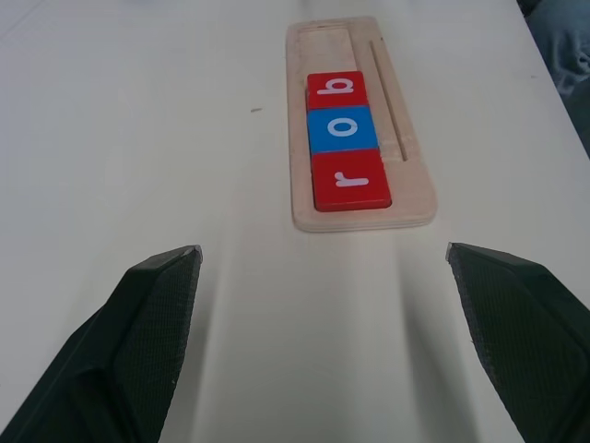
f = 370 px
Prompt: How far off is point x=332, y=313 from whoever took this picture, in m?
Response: 0.134 m

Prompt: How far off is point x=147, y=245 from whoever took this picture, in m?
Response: 0.160 m

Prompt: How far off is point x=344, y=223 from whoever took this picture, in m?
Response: 0.152 m

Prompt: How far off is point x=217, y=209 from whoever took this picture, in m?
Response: 0.168 m

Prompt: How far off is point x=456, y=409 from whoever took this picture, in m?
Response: 0.112 m

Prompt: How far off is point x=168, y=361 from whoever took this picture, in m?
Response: 0.079 m

